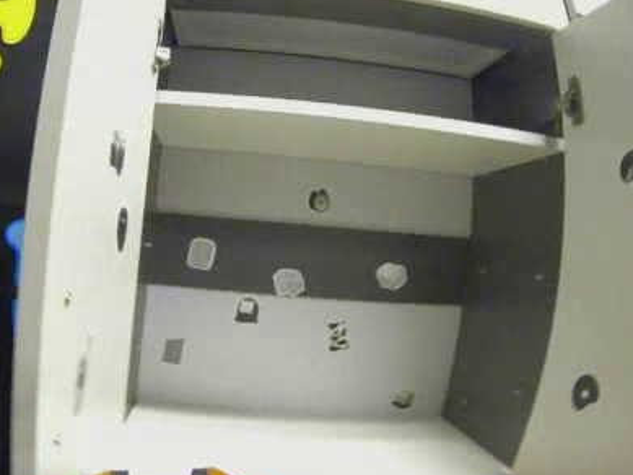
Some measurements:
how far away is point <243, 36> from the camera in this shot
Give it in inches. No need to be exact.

around 24 inches

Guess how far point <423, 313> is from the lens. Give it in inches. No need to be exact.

around 29 inches

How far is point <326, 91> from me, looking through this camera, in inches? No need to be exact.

around 28 inches

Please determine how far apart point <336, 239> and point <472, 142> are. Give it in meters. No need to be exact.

around 0.27 meters

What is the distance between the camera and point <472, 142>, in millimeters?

around 528 millimeters

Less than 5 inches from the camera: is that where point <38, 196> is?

no

